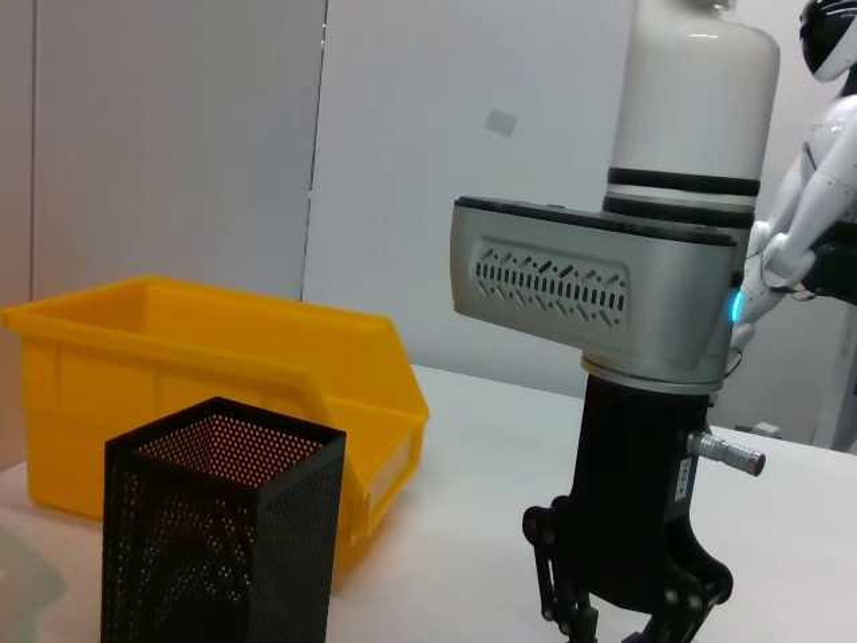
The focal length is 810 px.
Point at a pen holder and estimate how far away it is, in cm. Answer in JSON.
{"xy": [221, 492], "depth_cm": 30.7}
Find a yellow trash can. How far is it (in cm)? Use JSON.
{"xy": [126, 354], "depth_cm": 44.1}
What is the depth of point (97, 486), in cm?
47.3
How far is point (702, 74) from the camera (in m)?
0.276
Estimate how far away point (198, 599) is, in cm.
32.1
